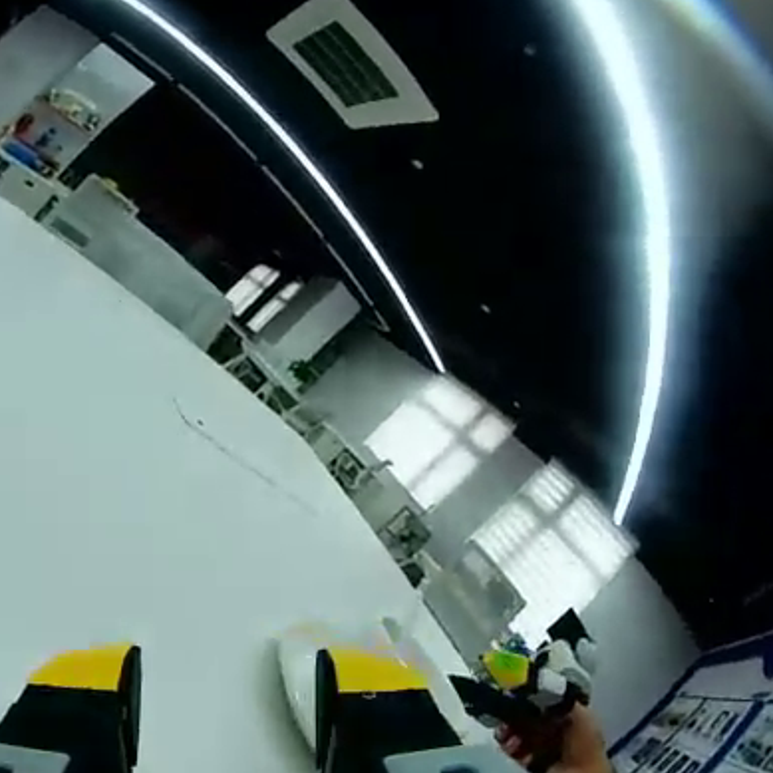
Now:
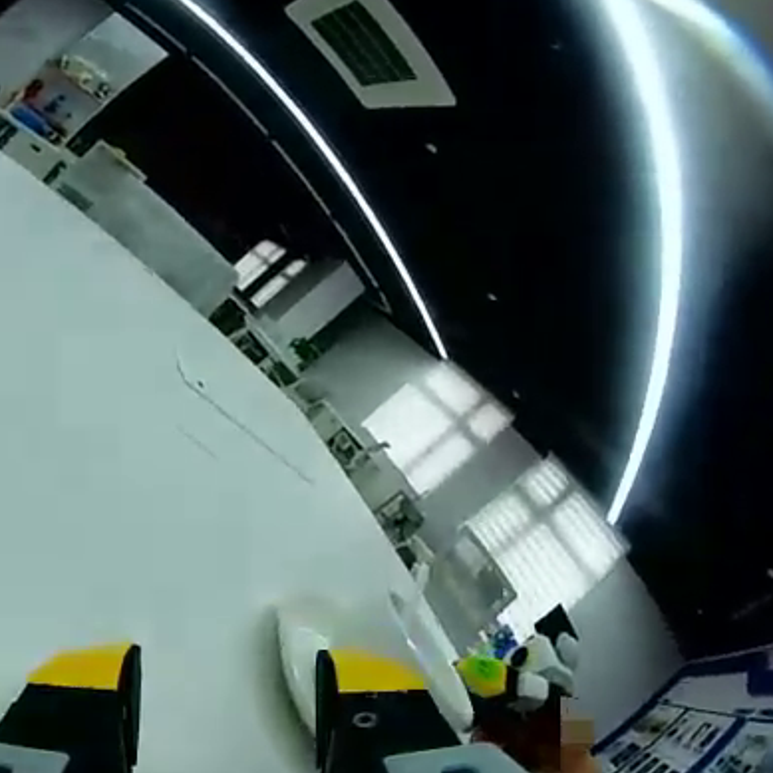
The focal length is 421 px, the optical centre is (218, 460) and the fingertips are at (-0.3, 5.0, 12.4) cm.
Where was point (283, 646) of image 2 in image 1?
[284, 671]
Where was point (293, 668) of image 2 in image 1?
[295, 692]
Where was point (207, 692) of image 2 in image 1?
[212, 715]
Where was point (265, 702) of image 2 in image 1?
[267, 723]
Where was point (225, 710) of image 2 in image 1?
[227, 728]
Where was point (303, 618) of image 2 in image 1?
[302, 641]
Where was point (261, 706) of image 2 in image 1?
[264, 726]
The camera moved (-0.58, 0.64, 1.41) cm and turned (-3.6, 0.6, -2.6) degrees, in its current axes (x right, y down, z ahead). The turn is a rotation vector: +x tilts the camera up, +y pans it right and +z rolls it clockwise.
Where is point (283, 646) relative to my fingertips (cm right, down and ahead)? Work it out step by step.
In image 1: (284, 671)
Lens distortion: too large to triangulate
Depth by eye ≈ 21.6 cm
Right of the camera ≈ 3.6 cm
Down from the camera ≈ 10.4 cm
Offset = (right, down, depth) − fingertips = (3.6, 10.4, 21.6) − (-0.3, 5.0, 12.4) = (3.9, 5.4, 9.2) cm
Is that point where the fingertips would close? no
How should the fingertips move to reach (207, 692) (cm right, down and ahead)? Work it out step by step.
In image 1: (212, 715)
Lens distortion: too large to triangulate
Depth by eye ≈ 16.3 cm
Right of the camera ≈ -0.5 cm
Down from the camera ≈ 10.1 cm
Offset = (right, down, depth) − fingertips = (-0.5, 10.1, 16.3) − (-0.3, 5.0, 12.4) = (-0.2, 5.1, 3.9) cm
Is that point where the fingertips would close? no
